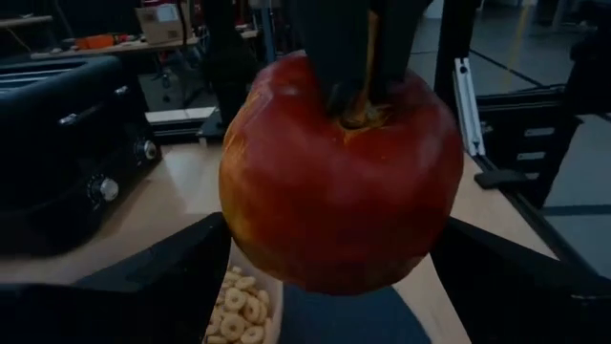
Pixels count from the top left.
fingertips → the red apple located at x=341, y=172 ... 45 mm.
